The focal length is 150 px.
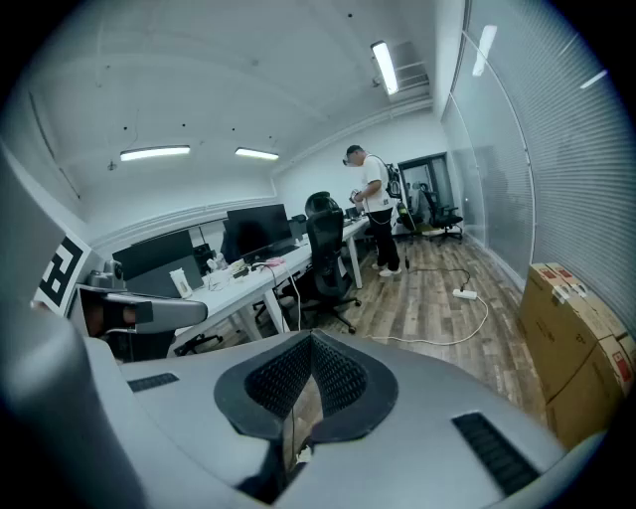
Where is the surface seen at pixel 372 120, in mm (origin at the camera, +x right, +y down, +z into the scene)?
(1186, -2918, 2451)

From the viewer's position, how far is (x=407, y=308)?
1211 millimetres

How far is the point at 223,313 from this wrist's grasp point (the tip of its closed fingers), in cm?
63.3

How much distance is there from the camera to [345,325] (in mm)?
1291

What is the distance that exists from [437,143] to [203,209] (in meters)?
5.25

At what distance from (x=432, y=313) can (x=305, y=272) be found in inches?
44.64

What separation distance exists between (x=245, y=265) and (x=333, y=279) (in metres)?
0.75

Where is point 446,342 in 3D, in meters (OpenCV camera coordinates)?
(0.883, 0.580, 0.748)

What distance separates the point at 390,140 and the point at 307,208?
317.5 cm

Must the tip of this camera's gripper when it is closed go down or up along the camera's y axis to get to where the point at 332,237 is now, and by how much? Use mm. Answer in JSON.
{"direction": "up", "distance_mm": 211}

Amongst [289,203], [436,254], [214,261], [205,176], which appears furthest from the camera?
[289,203]

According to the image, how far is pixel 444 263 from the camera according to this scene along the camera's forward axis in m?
1.64

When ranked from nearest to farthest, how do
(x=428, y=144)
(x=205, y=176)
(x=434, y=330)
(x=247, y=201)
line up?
1. (x=434, y=330)
2. (x=428, y=144)
3. (x=205, y=176)
4. (x=247, y=201)

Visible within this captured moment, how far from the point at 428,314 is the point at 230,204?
4.29m

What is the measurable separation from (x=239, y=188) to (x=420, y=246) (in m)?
4.43

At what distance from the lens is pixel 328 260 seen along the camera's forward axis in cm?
114.5

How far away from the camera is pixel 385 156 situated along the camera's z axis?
108.98 inches

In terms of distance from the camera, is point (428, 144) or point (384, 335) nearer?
point (384, 335)

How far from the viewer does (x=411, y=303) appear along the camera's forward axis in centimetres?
125.1

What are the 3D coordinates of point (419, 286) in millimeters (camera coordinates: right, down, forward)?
(1125, 323, 1438)

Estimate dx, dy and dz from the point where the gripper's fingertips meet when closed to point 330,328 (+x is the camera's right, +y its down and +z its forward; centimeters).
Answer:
(13.4, 60.7, 120.2)

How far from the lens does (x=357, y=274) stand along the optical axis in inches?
70.53

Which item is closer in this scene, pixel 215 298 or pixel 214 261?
pixel 215 298

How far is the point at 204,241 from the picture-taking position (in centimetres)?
311.8

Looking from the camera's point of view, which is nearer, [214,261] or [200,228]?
[214,261]

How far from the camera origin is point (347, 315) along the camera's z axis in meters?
1.41

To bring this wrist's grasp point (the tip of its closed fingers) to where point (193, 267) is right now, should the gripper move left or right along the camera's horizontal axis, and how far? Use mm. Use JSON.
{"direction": "left", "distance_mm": 869}
